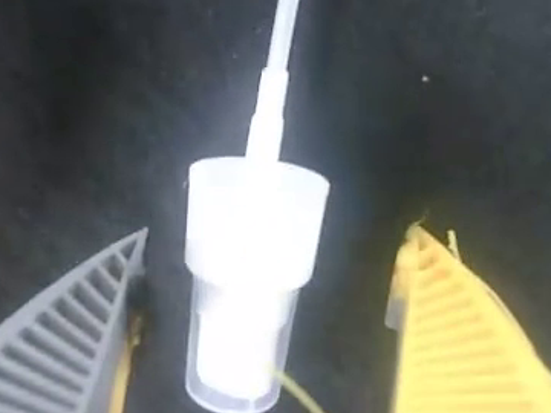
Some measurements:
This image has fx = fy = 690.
what's the real distance the spot at (455,228) to the spot at (248,403)
In centimetres, please. 5.1 cm.
The spot at (455,228) is how far from the camera, in centimetres? 13.7 cm.
Can you tell how far the spot at (337,210) is from the camera, in centimetres? 13.7 cm.
From this vantage point, how far off is the spot at (248,403), in centimetres? 12.2 cm.
Say the depth of the spot at (407,242). In centimetres, please. 13.0 cm.
What's the z-distance of the spot at (166,146) from the camera, in centimetres? 13.5 cm.
